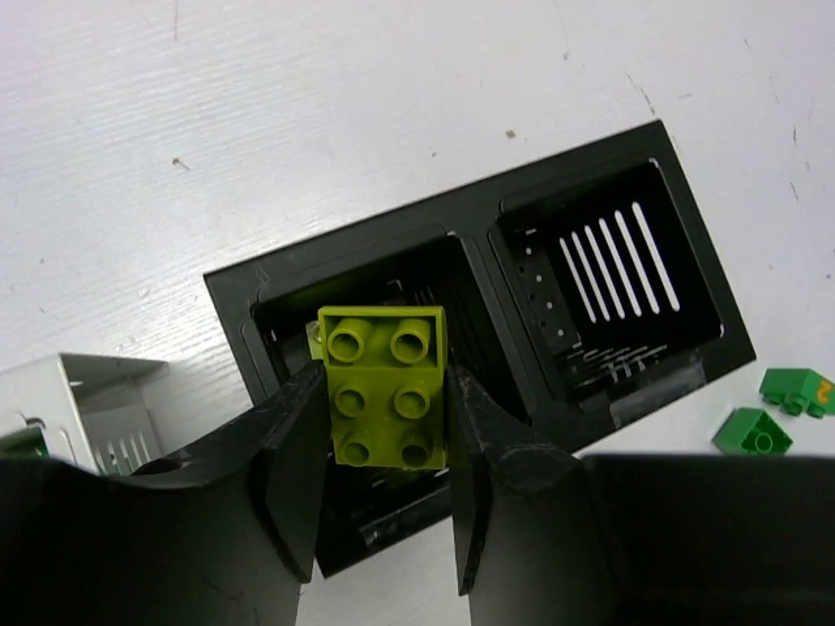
distance from fingertips to the small green studded plastic brick at [749, 431]? (in inches) Format: JSON
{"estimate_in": 11.5}
Question for the scene: gripper goes 10 in ahead in its facing direction — is the black container at [540, 261] still beyond it? Format: JSON
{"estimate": false}
Quick one: depth of the yellow-green lego at [384, 352]? (in inches) Format: JSON
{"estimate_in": 5.6}
Please say if the black container at [540, 261] is on the left or right of the tool. Format: JSON
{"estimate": "right"}
The green lego at [799, 390] — left of the gripper or not? Format: JSON
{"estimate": false}
